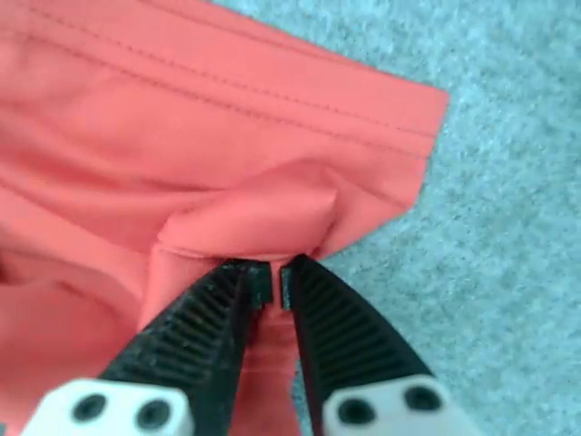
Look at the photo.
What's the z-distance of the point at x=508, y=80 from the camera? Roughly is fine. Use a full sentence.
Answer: The distance between the lens and the point at x=508, y=80 is 0.11 meters.
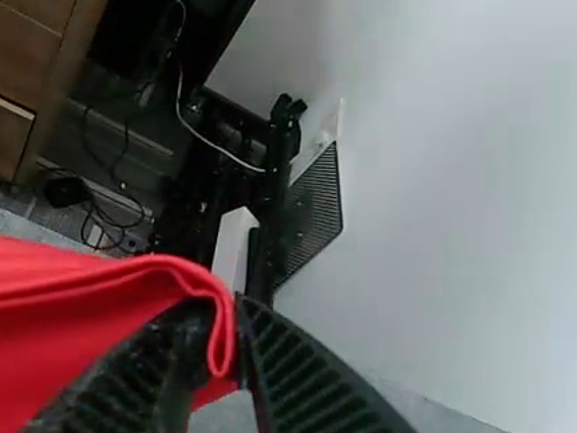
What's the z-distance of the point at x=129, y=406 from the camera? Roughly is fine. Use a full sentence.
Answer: The distance between the lens and the point at x=129, y=406 is 0.10 meters.
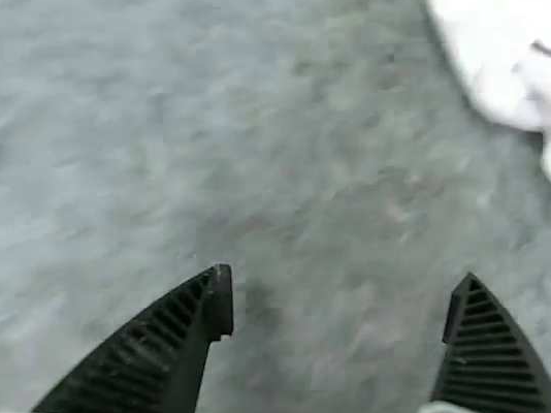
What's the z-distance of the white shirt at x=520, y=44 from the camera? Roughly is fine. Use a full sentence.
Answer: The distance between the lens and the white shirt at x=520, y=44 is 0.18 meters.
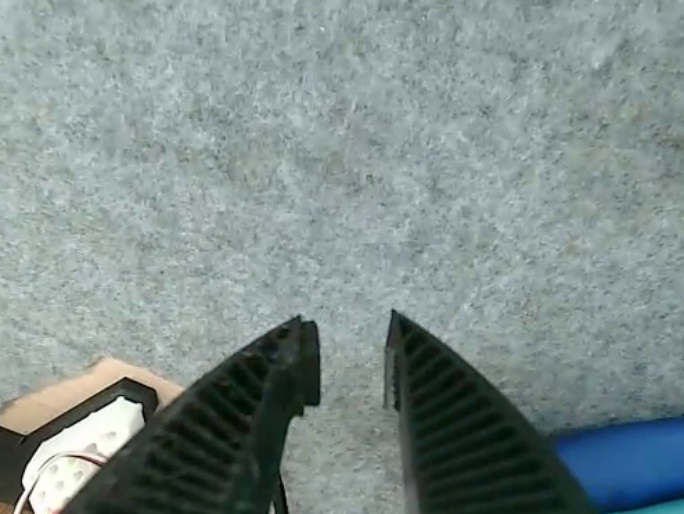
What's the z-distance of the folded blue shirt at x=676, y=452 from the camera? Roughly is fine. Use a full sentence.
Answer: The distance between the lens and the folded blue shirt at x=676, y=452 is 0.24 meters.
